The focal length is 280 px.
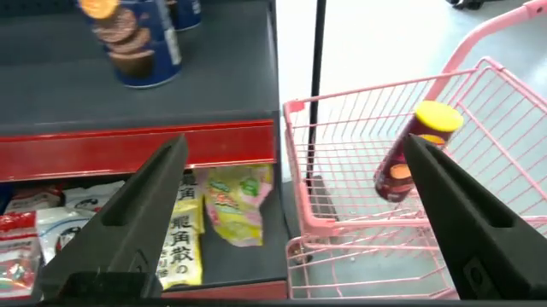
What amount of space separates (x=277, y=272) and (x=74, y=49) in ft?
1.54

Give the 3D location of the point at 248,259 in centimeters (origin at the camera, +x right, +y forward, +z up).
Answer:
(-5.0, 54.5, -20.8)

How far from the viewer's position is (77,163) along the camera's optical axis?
23.4 centimetres

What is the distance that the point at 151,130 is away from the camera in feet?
0.75

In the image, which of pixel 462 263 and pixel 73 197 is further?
pixel 73 197

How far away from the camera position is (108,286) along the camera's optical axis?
63mm

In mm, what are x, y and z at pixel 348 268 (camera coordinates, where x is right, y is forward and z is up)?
(248, 942, -388)

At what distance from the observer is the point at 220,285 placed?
516mm

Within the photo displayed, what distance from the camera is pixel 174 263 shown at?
52.4 cm

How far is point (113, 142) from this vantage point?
0.749ft

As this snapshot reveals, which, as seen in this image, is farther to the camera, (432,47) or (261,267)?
(432,47)

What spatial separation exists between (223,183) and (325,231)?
19.8 centimetres

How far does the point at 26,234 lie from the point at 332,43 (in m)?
2.14

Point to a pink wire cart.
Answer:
(367, 146)

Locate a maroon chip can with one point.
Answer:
[399, 159]

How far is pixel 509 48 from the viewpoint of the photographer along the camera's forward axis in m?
2.07

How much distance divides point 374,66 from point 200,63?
1.94 metres

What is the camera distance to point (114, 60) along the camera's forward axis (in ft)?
0.81
